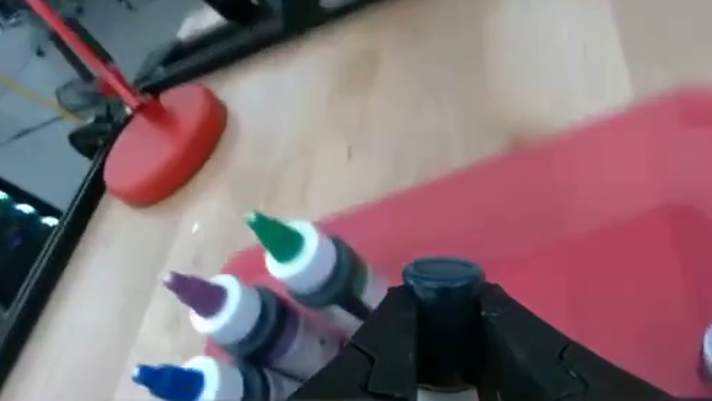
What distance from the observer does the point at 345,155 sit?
14.37 inches

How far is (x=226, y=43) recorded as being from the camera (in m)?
0.548

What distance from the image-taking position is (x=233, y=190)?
41.8cm

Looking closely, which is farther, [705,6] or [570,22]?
[570,22]

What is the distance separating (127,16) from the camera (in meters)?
3.797

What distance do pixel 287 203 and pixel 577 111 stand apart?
215 millimetres

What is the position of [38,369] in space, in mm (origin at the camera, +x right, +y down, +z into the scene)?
(-277, 148, 428)

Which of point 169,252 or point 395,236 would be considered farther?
point 169,252

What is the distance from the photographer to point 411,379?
6.4 centimetres

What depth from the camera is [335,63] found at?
441mm

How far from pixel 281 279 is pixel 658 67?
0.241 meters

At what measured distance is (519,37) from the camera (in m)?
0.334

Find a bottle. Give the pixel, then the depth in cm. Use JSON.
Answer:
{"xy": [441, 334], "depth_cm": 8.9}

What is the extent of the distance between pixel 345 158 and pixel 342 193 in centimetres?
3.3

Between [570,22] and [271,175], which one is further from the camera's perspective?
[271,175]

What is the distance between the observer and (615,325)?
0.653 ft

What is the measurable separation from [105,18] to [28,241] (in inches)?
110.13

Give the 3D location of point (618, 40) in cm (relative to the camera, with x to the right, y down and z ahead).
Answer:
(16.5, -10.1, 28.5)
